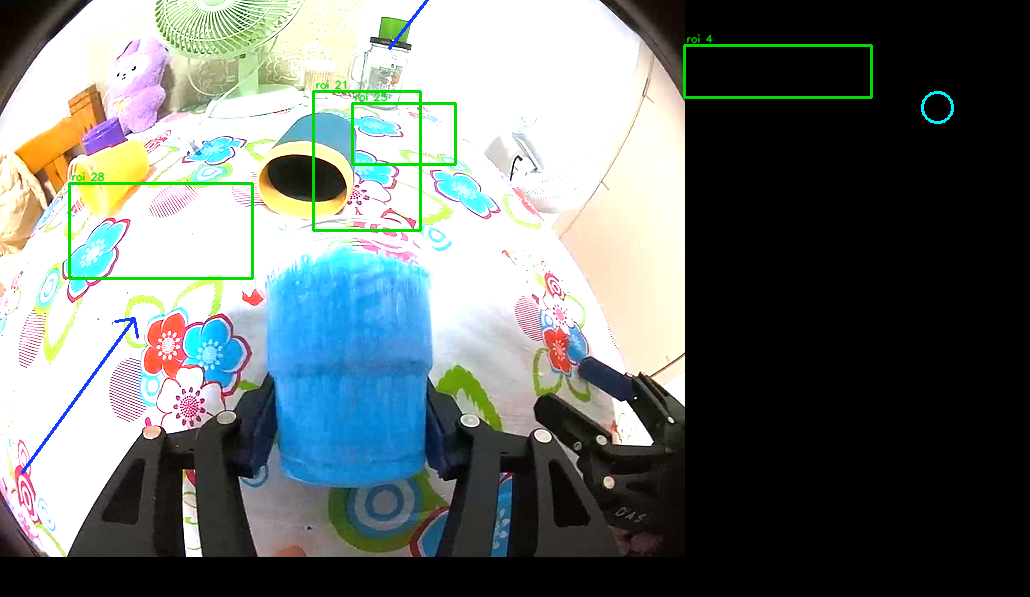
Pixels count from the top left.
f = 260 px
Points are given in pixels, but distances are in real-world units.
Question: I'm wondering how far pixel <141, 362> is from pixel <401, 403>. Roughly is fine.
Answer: 140 mm.

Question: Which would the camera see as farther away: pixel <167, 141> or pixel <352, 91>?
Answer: Pixel <352, 91>.

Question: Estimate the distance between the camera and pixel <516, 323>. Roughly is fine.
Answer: 159 mm.

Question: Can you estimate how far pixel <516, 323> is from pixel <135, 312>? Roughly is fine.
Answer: 259 mm.

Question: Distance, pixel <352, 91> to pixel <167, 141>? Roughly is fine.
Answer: 390 mm.

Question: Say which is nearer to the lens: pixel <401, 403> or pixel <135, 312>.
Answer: Pixel <401, 403>.

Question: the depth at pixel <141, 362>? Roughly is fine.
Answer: 115 mm.

